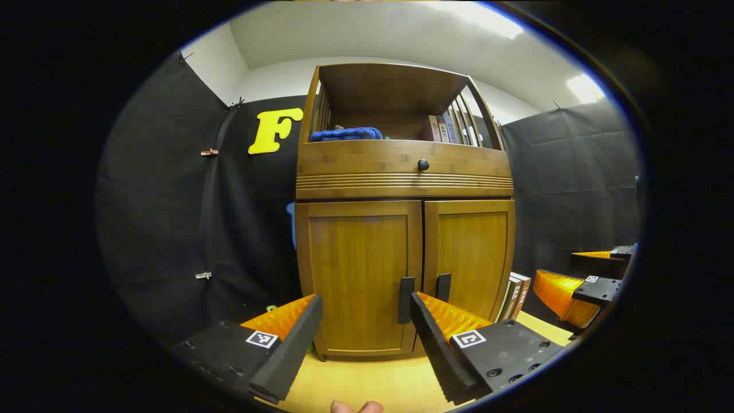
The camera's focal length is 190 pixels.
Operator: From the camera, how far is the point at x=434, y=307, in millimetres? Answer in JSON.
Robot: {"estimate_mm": 114}
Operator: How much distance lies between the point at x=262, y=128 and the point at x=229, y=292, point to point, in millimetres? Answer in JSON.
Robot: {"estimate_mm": 1036}
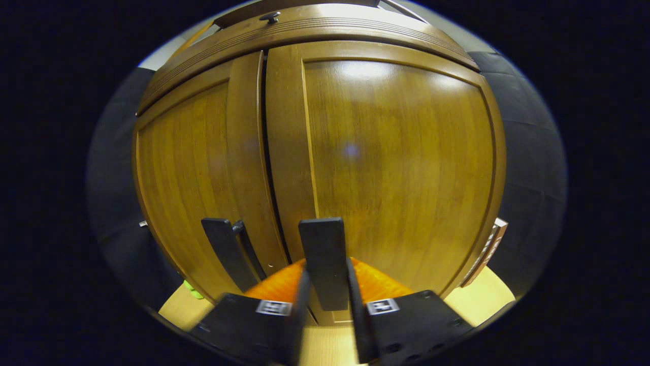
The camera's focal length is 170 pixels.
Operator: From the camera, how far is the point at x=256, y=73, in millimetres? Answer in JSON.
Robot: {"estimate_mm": 100}
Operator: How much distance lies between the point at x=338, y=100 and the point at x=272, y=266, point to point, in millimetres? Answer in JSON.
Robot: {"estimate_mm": 197}
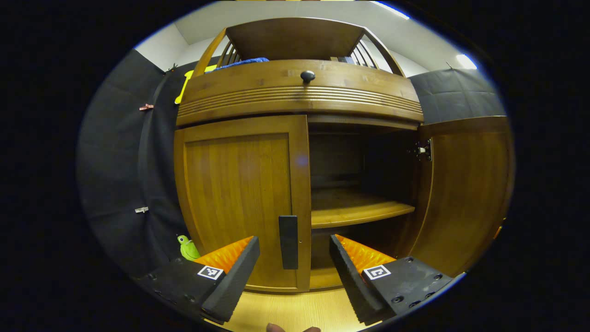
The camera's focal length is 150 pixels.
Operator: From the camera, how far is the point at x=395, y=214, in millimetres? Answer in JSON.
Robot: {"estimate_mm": 267}
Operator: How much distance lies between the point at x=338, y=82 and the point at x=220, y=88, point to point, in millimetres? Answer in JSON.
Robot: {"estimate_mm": 241}
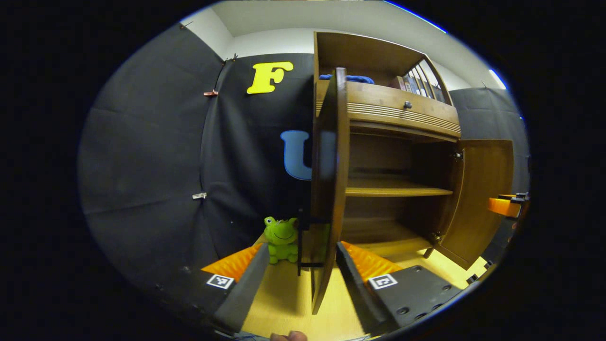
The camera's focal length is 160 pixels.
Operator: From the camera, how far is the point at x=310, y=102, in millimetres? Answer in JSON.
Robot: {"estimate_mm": 804}
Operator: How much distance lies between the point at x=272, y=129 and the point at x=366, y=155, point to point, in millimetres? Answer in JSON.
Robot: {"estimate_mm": 538}
